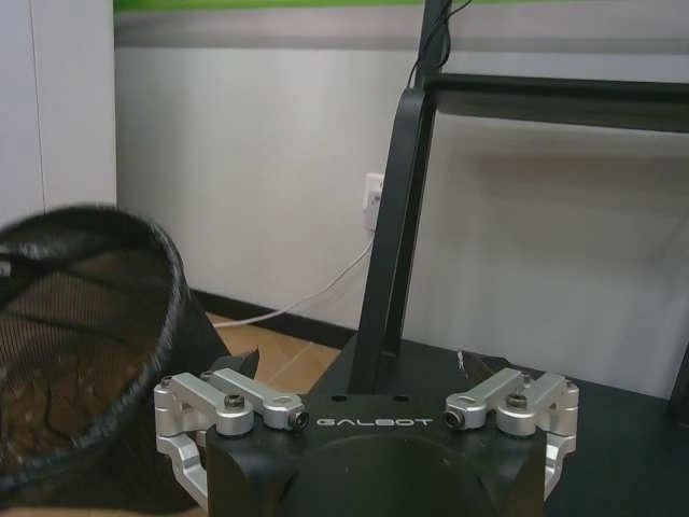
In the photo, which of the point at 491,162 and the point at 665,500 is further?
the point at 491,162

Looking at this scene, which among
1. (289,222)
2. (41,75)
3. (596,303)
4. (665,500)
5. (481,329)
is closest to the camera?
(665,500)

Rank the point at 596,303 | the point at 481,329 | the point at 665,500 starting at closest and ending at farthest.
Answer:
the point at 665,500
the point at 596,303
the point at 481,329

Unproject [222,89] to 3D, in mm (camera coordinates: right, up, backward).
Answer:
(-285, 421, -1023)

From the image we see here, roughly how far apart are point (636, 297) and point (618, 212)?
0.545 ft

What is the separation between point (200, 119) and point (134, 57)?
25.9 cm

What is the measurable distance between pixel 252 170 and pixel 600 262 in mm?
785

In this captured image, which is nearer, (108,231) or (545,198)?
(108,231)

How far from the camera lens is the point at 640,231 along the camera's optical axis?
76.7cm

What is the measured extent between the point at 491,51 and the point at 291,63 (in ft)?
1.406

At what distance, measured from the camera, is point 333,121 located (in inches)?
36.92

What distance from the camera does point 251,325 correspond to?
3.643 ft

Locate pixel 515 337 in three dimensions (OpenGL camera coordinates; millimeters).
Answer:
(370, -159, -883)

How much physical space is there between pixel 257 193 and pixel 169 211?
0.289 meters

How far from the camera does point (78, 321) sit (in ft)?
1.279

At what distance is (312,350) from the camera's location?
3.341ft

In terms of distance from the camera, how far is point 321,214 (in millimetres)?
993

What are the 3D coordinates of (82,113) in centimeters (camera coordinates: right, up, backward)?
(-48.3, 28.0, -78.6)

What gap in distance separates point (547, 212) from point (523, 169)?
0.096 meters

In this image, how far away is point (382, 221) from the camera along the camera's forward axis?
645mm

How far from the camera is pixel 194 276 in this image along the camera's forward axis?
1163mm

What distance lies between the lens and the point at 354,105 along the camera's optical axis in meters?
0.914
